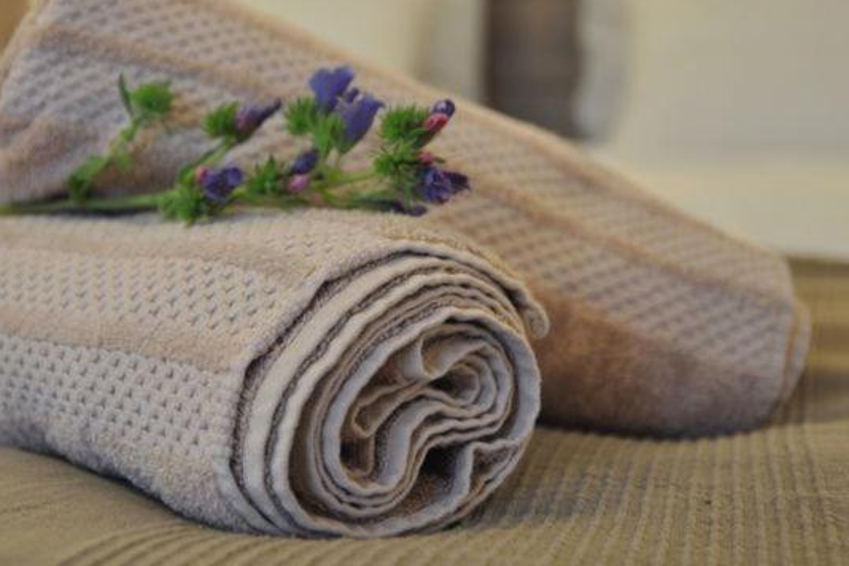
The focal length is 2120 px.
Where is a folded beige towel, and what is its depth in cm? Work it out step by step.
Pixel: (522, 202)
Endpoints: (26, 24), (802, 368)
Apparent span = sqrt((802 - 26)**2 + (368 - 24)**2) = 849 px
True span ~ 37.0 cm
Depth = focal length * true span / apparent span = 2120 * 37.0 / 849 = 92.4 cm
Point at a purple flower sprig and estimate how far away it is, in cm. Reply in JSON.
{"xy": [269, 177], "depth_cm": 85.7}
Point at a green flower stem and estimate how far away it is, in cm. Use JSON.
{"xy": [132, 201], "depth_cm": 89.8}
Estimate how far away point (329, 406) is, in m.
0.772
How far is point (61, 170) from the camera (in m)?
0.925
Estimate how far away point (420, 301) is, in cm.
78.8
